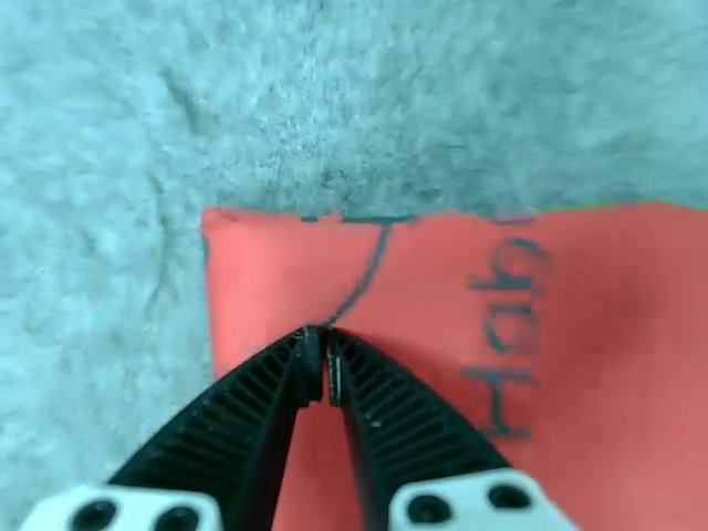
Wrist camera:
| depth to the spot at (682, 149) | 13.6 cm |
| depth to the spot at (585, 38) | 12.8 cm |
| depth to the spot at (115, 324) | 13.8 cm |
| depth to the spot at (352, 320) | 12.8 cm |
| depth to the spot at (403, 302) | 12.7 cm |
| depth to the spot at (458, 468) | 8.2 cm |
